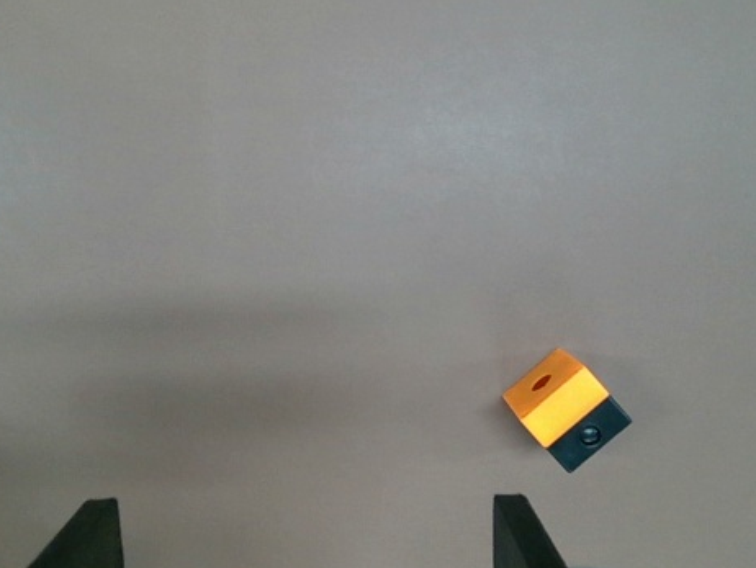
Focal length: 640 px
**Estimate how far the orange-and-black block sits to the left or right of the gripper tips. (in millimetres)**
Looks like 195 millimeters right.

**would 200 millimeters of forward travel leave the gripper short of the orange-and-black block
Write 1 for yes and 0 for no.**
1

